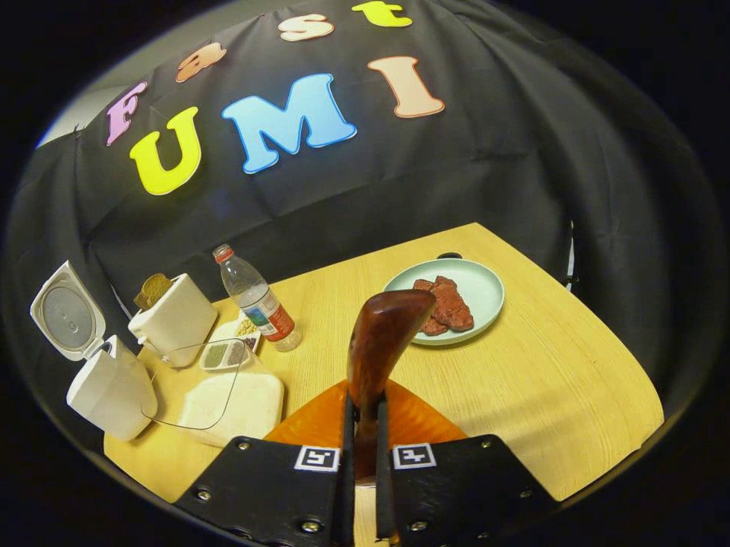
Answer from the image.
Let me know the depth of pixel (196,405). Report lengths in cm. 28.0 centimeters
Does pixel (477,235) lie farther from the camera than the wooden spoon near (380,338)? Yes
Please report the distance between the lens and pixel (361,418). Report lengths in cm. 10.3 centimeters
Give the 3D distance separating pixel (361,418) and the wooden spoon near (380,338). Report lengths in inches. 2.4 inches
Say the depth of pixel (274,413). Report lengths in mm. 251 millimeters
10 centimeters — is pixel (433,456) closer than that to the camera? Yes
